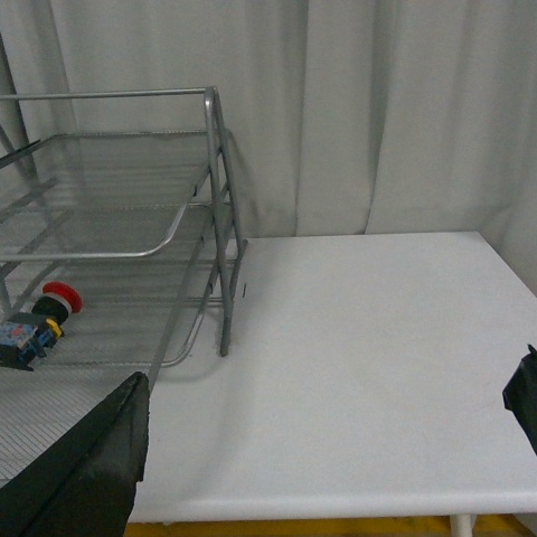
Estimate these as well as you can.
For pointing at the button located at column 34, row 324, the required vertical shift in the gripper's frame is down.
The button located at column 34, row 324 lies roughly 44.0 centimetres from the fingertips.
